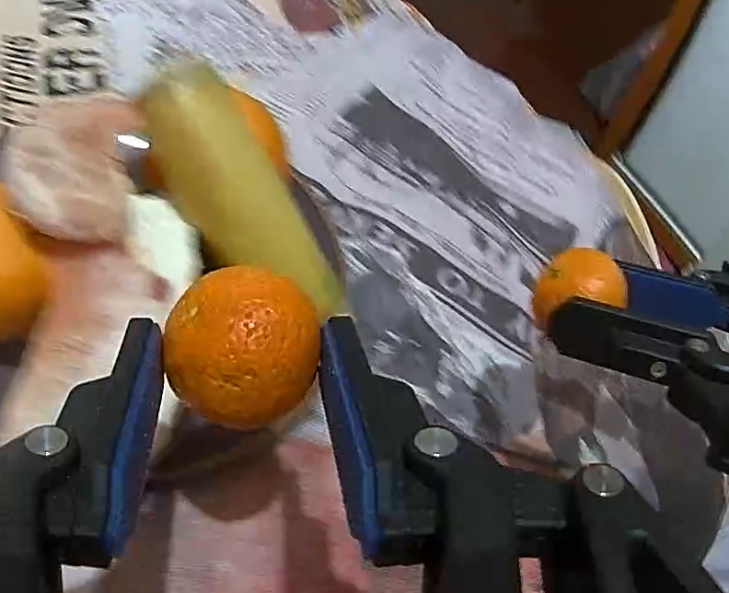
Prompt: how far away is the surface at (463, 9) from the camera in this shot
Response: 1.96 m from the camera.

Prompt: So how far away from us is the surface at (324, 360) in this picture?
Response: It's about 0.12 m away.

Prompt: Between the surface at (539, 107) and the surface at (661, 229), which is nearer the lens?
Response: That's the surface at (661, 229).

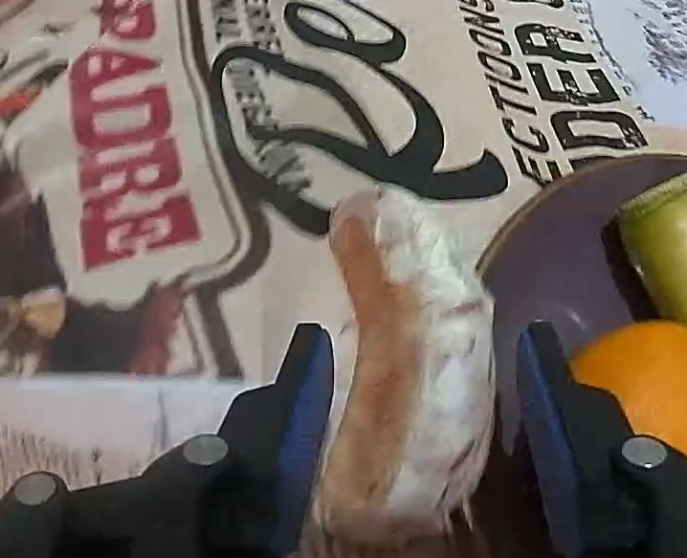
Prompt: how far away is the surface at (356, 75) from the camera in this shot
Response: 0.24 m from the camera.

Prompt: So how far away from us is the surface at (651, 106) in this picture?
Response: It's about 0.24 m away.

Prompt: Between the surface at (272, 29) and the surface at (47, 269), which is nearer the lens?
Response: That's the surface at (47, 269).

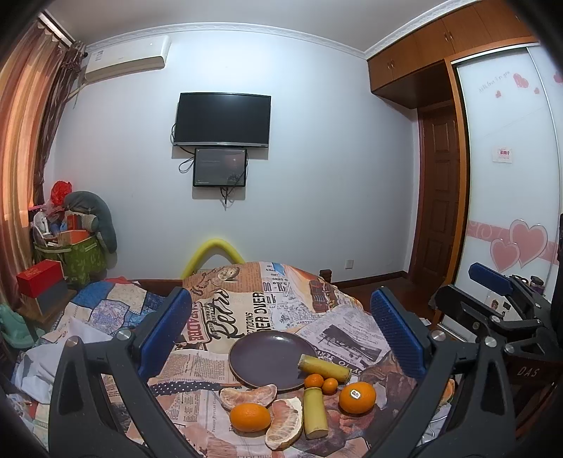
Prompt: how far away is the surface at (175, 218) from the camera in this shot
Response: 1.54 m from the camera.

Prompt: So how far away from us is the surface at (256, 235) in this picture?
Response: It's about 1.75 m away.

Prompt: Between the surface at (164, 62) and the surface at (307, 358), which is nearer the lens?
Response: That's the surface at (307, 358).

